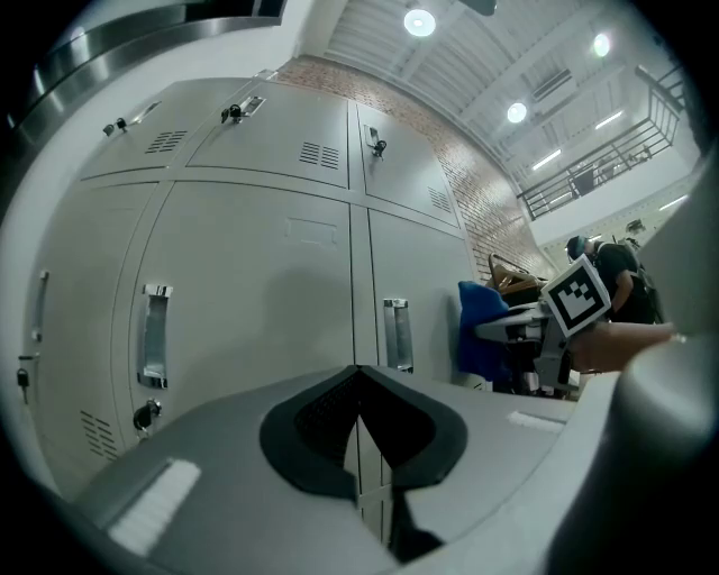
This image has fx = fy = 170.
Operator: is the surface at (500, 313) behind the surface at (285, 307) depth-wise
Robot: yes
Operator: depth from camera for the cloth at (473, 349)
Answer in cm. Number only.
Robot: 23.0
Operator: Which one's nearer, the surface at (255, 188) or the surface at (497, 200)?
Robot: surface at (255, 188)
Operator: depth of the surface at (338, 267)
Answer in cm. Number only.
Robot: 21.1
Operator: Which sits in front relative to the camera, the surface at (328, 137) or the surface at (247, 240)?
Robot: surface at (247, 240)
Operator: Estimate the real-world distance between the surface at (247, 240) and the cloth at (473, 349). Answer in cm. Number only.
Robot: 35.0
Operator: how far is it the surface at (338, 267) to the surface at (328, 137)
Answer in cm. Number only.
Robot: 29.0
